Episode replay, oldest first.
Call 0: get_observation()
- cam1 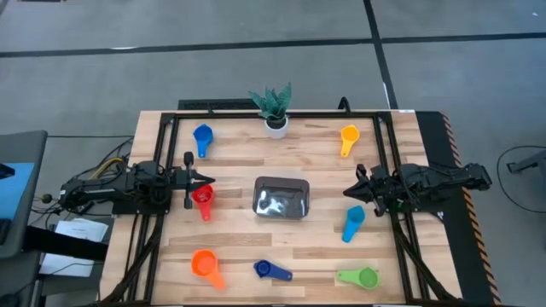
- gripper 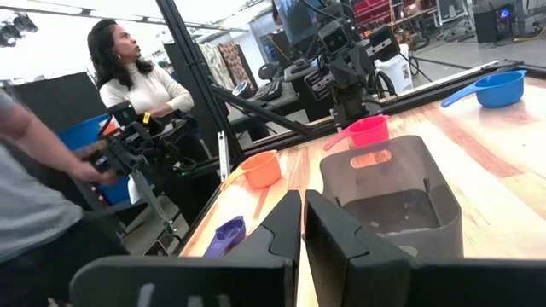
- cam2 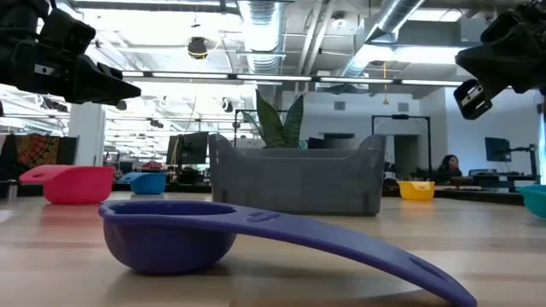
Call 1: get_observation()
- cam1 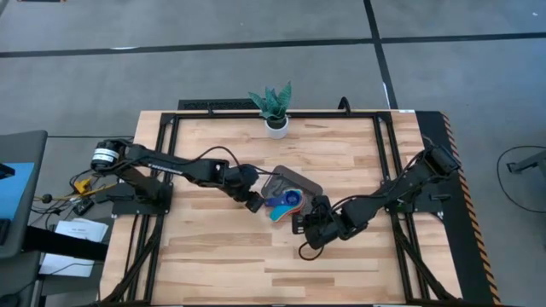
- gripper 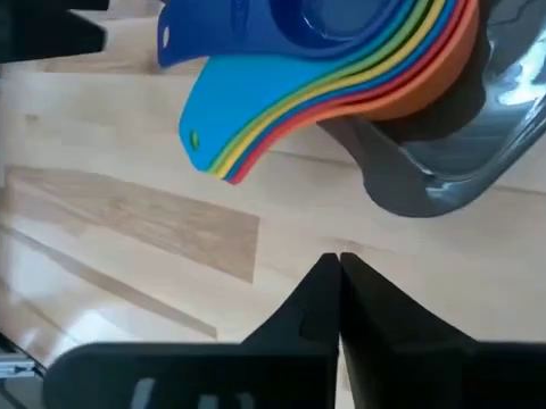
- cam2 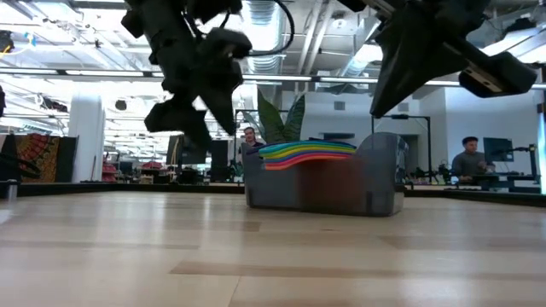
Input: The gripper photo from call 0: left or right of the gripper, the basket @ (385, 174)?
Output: I'm going with right.
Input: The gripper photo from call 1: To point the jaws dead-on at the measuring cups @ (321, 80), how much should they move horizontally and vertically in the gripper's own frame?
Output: Just 0.004 m left and 0.052 m up.
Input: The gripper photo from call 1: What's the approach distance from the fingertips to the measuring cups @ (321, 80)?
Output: It's 0.047 m.
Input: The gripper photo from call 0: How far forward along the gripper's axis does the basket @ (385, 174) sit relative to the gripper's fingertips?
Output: 0.253 m.
